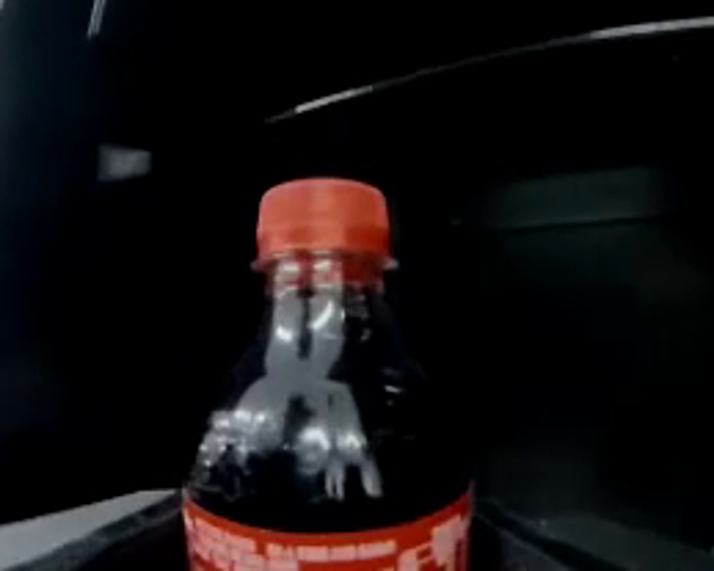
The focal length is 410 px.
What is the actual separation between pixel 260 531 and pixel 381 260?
0.06 metres

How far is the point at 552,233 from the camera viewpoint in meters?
0.31

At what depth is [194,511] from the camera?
0.215 ft

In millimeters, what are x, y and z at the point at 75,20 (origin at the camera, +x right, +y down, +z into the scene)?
(-115, -112, 135)

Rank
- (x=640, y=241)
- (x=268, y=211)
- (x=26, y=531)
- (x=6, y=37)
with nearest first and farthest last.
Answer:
(x=26, y=531), (x=268, y=211), (x=6, y=37), (x=640, y=241)

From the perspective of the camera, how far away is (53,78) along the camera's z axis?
0.427 feet

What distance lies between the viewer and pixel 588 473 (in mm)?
288

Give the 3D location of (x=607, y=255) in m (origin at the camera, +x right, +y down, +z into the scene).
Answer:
(0.190, -0.023, 0.292)

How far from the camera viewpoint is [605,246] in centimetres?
29.3

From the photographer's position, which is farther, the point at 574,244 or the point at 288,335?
the point at 574,244

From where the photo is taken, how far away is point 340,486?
2.35 inches

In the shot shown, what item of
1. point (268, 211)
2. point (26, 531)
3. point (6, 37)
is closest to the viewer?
point (26, 531)

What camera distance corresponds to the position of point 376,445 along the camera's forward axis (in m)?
0.07

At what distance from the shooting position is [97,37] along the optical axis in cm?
14.4

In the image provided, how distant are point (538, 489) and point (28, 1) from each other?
0.43 m

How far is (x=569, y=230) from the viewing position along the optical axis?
306 millimetres

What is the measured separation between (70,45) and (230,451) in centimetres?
17.2

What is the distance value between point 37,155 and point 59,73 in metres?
0.04

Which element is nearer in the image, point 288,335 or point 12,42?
point 288,335

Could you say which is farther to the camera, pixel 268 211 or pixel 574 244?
pixel 574 244

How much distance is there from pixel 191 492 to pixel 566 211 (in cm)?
32.3

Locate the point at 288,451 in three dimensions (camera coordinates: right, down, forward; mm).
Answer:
(-11, 26, 63)
